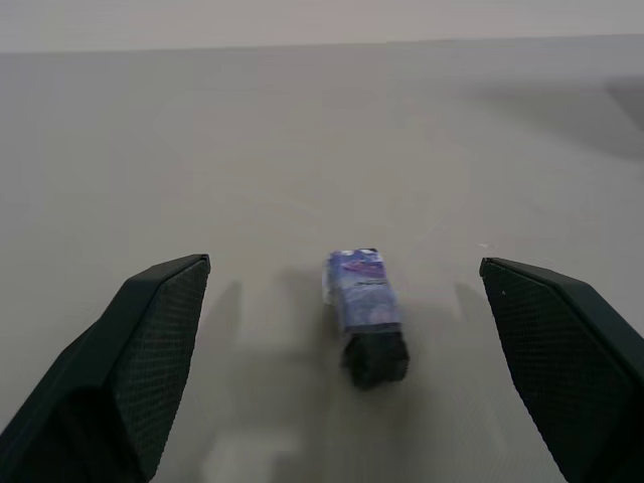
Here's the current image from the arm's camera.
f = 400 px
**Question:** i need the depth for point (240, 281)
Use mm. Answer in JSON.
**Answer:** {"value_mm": 138}

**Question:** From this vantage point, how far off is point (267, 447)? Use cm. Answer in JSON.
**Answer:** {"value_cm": 10}

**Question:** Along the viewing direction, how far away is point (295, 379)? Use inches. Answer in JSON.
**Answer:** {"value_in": 4}

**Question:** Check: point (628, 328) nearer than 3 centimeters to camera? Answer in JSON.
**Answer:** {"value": false}

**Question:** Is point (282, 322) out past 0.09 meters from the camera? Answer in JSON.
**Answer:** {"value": true}

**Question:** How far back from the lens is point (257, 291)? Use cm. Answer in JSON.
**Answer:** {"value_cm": 13}

